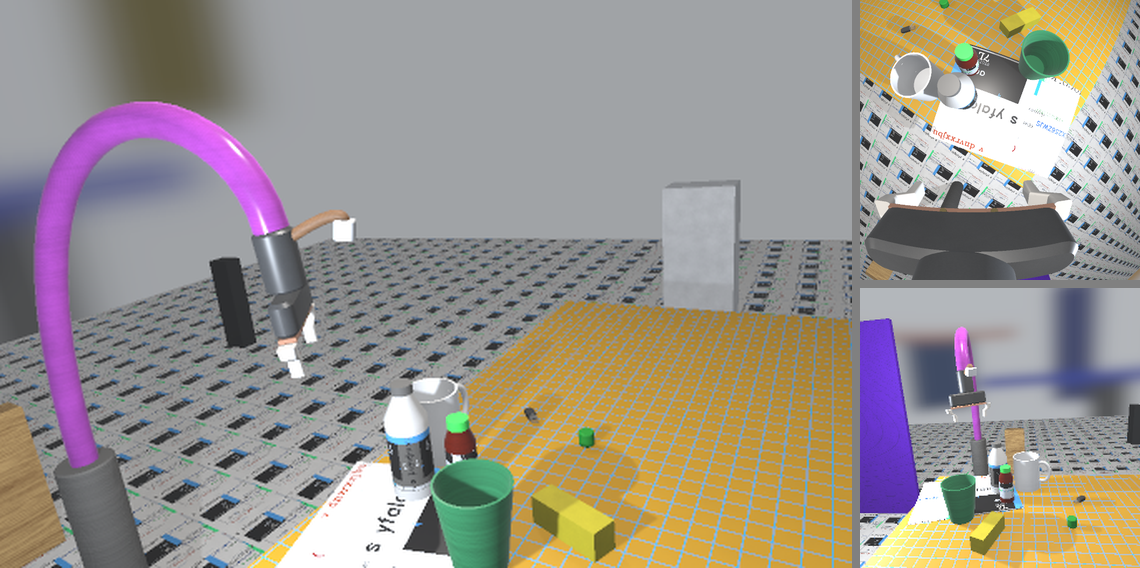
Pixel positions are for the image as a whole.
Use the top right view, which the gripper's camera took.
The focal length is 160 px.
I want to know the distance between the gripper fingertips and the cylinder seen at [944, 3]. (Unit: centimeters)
About 41.9 centimeters.
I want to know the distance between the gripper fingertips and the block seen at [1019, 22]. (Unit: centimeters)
About 34.8 centimeters.
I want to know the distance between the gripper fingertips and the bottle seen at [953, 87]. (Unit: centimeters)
About 12.6 centimeters.
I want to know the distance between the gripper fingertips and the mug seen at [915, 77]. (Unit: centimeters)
About 31.3 centimeters.
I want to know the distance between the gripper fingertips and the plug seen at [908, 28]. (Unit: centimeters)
About 41.1 centimeters.
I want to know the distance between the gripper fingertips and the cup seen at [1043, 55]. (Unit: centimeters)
About 31.8 centimeters.
